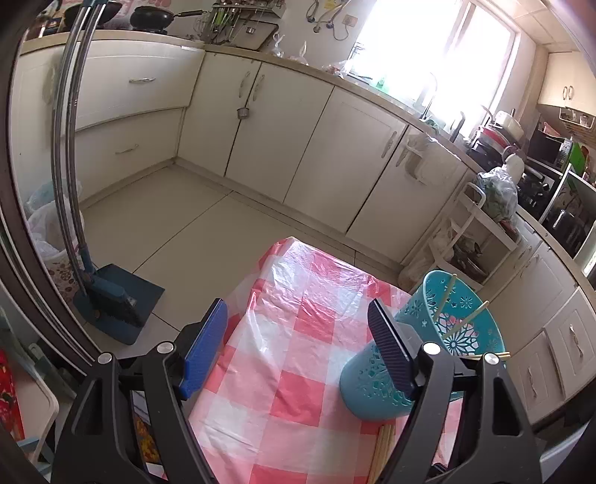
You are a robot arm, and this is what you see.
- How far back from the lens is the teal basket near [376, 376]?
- 17.6 centimetres
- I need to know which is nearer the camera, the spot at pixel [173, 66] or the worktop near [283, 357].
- the worktop near [283, 357]
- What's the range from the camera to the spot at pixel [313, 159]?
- 104.6 centimetres
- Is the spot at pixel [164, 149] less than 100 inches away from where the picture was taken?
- yes
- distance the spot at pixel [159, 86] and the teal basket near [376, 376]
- 120.8 centimetres
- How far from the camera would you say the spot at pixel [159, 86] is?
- 72.2 centimetres
